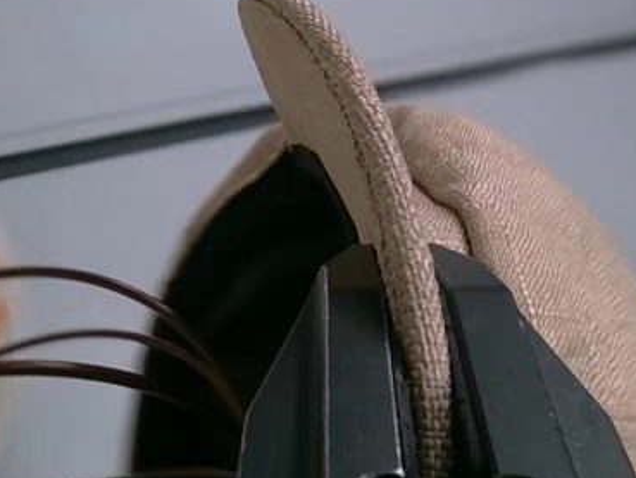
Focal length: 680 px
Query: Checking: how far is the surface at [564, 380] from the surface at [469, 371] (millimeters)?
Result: Approximately 9 millimeters.
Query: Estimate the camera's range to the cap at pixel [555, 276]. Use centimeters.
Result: Looks like 10.9 centimeters.
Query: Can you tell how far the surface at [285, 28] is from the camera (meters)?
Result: Around 0.109 meters.
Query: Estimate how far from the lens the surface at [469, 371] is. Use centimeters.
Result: I'd estimate 6.7 centimeters.
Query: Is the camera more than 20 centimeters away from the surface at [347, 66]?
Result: Nope
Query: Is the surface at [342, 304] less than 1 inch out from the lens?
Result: Nope
